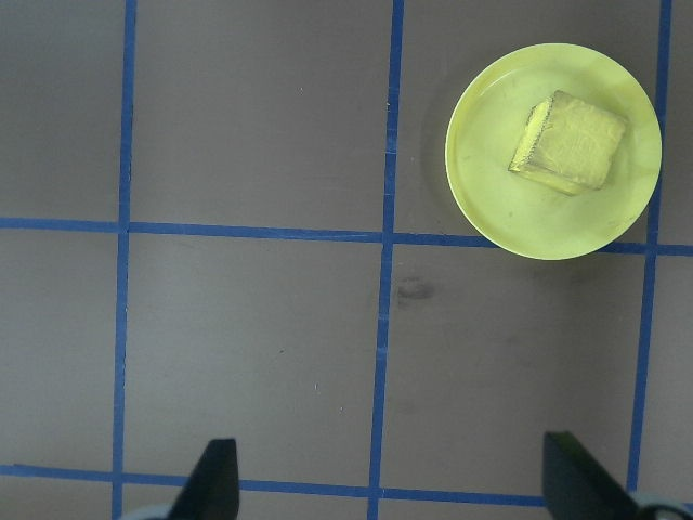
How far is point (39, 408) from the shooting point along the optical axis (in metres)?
0.474

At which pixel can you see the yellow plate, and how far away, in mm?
(487, 172), 448 mm

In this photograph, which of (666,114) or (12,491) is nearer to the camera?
(666,114)

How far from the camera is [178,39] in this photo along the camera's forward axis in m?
0.451

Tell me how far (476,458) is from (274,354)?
0.694 feet

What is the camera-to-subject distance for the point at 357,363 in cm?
46.3

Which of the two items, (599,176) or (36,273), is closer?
(599,176)

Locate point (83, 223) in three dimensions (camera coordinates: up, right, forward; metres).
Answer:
(0.033, -0.247, 0.462)

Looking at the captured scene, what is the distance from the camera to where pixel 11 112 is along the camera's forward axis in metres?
0.459

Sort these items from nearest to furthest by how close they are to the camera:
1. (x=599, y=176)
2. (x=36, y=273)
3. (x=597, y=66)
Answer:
(x=599, y=176) → (x=597, y=66) → (x=36, y=273)

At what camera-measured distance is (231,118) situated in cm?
45.3

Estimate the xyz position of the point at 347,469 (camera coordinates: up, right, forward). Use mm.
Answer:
(-197, -3, 468)

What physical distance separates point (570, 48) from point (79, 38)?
435mm

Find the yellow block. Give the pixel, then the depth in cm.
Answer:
(570,140), 38.3 cm

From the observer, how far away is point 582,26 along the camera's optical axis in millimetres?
441

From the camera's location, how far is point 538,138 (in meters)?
0.383

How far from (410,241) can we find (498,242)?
76mm

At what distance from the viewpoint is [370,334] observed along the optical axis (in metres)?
0.461

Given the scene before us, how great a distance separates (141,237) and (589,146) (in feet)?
1.280
